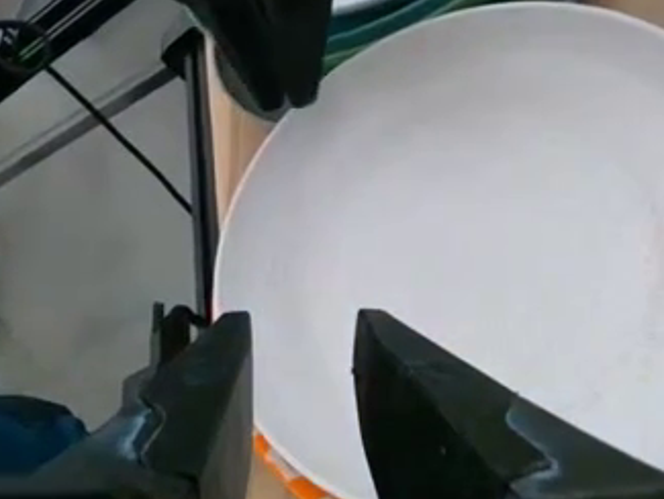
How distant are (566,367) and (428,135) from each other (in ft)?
0.349

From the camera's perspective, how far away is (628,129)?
244 millimetres

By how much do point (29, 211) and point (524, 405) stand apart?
2050 mm

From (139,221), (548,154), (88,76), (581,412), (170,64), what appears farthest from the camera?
(88,76)

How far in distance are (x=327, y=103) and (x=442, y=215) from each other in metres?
0.071

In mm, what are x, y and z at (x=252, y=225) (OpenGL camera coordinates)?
(-35, 10, -287)

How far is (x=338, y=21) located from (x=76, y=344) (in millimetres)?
1396

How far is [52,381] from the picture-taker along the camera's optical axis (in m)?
1.524

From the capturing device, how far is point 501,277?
0.829 ft

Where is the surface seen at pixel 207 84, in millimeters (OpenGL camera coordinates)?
(-89, 117, -459)

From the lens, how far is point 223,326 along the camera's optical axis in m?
0.094

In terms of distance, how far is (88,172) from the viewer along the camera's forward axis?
1.822 meters

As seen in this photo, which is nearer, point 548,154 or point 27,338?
point 548,154

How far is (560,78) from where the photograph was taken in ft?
0.852

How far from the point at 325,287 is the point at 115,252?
4.699ft

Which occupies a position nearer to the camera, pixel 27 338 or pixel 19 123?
pixel 27 338

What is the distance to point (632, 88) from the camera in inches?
9.55

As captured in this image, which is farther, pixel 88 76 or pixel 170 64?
pixel 88 76

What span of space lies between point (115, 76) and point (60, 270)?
25.09 inches

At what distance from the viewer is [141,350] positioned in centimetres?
141.6

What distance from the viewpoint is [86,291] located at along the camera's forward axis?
159.9 centimetres

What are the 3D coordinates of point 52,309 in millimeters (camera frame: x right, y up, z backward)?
(-724, -156, -1638)

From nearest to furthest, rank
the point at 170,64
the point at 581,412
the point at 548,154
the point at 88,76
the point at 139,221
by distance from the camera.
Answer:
the point at 581,412
the point at 548,154
the point at 170,64
the point at 139,221
the point at 88,76
